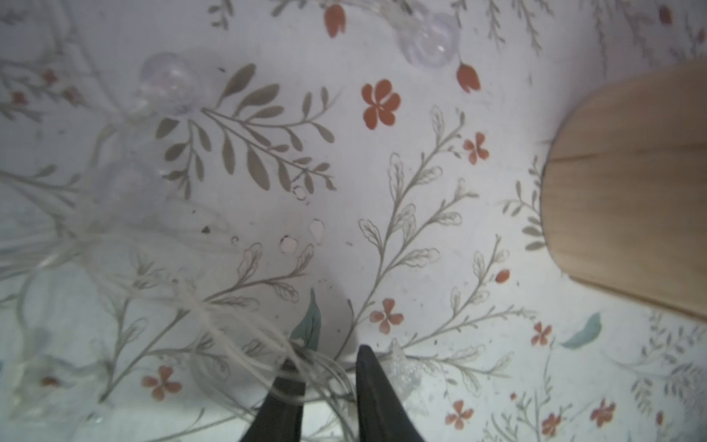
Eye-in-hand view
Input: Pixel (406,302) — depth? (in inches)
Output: Roughly 4.0 in.
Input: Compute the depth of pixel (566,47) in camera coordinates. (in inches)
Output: That's 4.1 in.
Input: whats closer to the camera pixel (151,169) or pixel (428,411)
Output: Pixel (151,169) is nearer.
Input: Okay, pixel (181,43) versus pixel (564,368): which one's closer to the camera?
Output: Pixel (181,43) is nearer.
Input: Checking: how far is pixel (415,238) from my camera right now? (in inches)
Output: Looks like 4.0 in.
